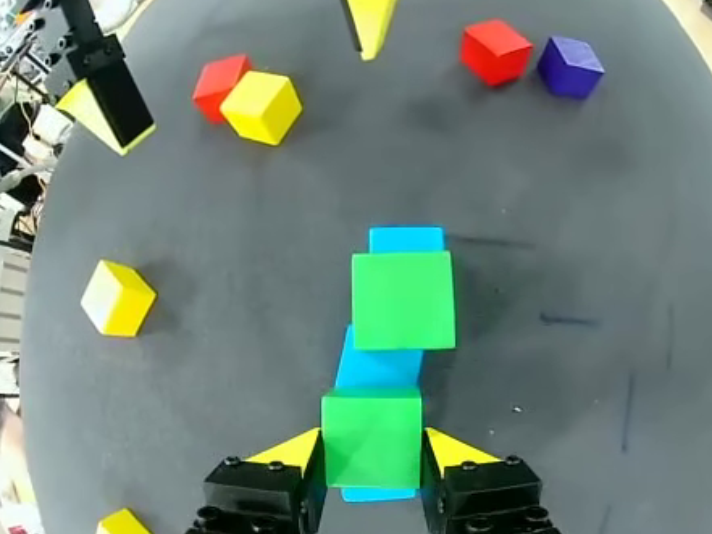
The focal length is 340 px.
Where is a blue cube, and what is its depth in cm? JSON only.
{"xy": [362, 368], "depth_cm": 12.8}
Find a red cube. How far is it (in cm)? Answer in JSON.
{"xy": [218, 78], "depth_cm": 14.9}
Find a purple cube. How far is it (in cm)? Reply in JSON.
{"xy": [570, 70], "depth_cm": 14.5}
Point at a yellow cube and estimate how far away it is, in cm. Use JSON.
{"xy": [262, 107], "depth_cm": 14.3}
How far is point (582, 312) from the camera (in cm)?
15.6
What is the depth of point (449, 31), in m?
0.18
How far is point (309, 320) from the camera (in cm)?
16.1
